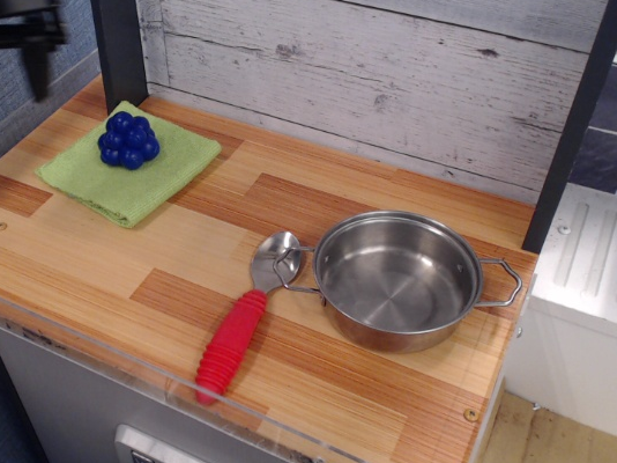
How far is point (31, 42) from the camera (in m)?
0.407
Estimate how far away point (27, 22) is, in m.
0.408
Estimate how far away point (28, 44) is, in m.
0.408
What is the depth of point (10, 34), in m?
0.412
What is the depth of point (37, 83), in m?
0.434
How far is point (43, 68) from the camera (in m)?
0.424
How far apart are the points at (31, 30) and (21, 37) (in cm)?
0.8
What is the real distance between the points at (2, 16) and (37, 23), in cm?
2.0
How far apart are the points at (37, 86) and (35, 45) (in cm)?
3.2
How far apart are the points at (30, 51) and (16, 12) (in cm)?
2.4
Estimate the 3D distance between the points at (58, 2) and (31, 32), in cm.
2.4
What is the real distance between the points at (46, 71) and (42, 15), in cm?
3.2
